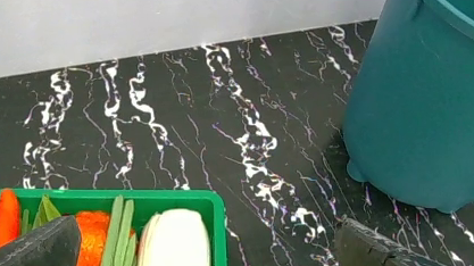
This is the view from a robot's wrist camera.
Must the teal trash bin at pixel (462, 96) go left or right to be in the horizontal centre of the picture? Left
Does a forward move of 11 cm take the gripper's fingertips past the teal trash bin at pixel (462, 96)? No
